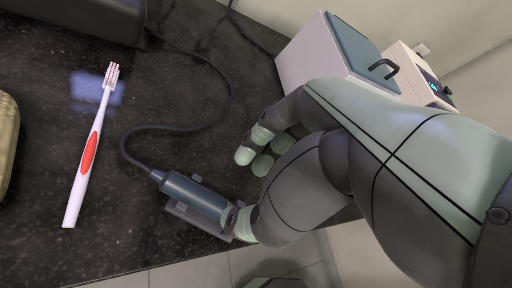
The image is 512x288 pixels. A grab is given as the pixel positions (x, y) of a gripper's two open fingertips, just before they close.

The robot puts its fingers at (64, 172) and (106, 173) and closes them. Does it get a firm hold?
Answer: Yes

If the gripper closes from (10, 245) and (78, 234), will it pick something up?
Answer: No

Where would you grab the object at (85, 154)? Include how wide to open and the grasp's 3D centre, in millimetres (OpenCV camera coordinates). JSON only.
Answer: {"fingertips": [[62, 172], [105, 176]], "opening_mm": 32, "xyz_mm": [-156, 28, 204]}

